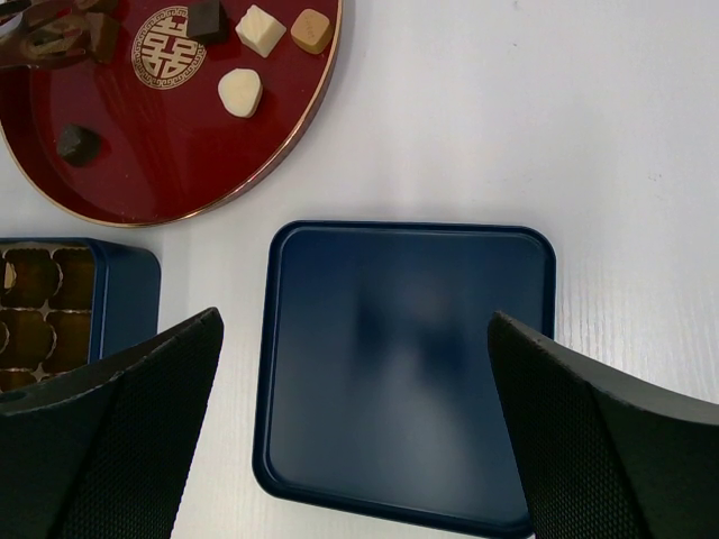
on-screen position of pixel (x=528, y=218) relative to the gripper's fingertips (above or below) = Above.
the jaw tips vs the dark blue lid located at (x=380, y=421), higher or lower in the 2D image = Higher.
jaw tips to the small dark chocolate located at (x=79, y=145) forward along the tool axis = 21 cm.
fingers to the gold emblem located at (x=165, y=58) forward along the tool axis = 27 cm.
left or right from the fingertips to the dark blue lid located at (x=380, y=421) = Right.
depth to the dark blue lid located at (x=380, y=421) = 29 cm.
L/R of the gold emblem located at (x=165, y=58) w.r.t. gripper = Left.
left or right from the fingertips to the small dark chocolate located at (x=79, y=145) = Left.
